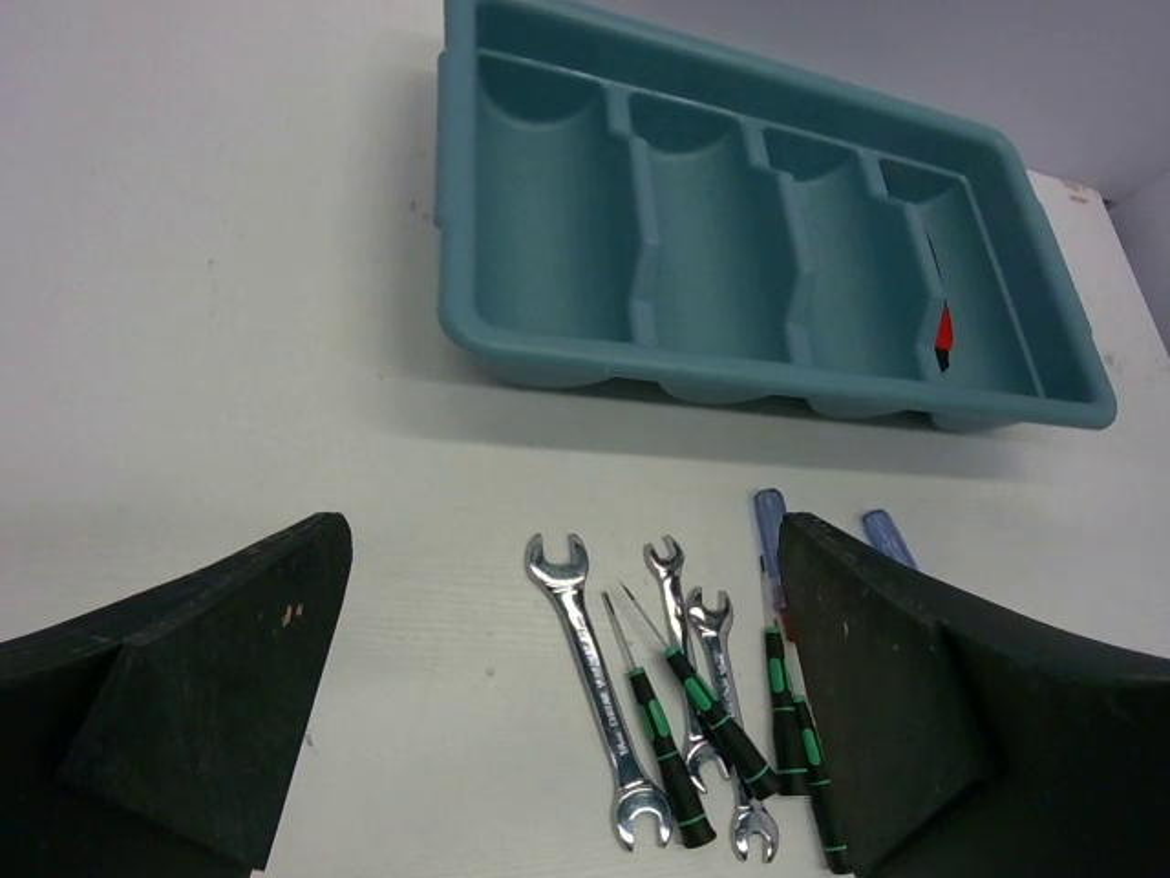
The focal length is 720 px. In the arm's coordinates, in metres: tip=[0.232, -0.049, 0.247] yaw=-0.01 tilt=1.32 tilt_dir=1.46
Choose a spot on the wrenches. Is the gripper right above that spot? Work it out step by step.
Wrenches: pixel (595, 686)
Going straight down, the gripper lands at: (414, 671)
Error right in the image ≈ 0.100 m
Error up in the image ≈ -0.006 m
Image right, in the arm's axes = (cos(yaw), sin(yaw)) = (cos(-0.01), sin(-0.01)) = (1.000, -0.010)
Image up, in the arm's axes = (-sin(yaw), cos(yaw)) = (0.010, 1.000)
Move = error right × image right + error up × image up = 0.100 × (1.000, -0.010) + (-0.006) × (0.010, 1.000) = (0.100, -0.007) m
Target = tip + move = (0.232, -0.049) + (0.100, -0.007) = (0.332, -0.056) m
Distance to move = √(0.100² + (-0.007)²) = 0.100 m
Lined up (within 0.02 m)? 0.100 ≥ 0.02, so no
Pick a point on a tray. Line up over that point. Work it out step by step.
Tray: pixel (732, 374)
Going straight down, the gripper lands at: (414, 671)
Error right in the image ≈ 0.158 m
Error up in the image ≈ 0.164 m
Image right, in the arm's axes = (cos(yaw), sin(yaw)) = (cos(-0.01), sin(-0.01)) = (1.000, -0.010)
Image up, in the arm's axes = (-sin(yaw), cos(yaw)) = (0.010, 1.000)
Move = error right × image right + error up × image up = 0.158 × (1.000, -0.010) + 0.164 × (0.010, 1.000) = (0.160, 0.162) m
Target = tip + move = (0.232, -0.049) + (0.160, 0.162) = (0.392, 0.113) m
Distance to move = √(0.160² + 0.162²) = 0.228 m
Lined up before the move (within 0.02 m)? 0.228 ≥ 0.02, so no
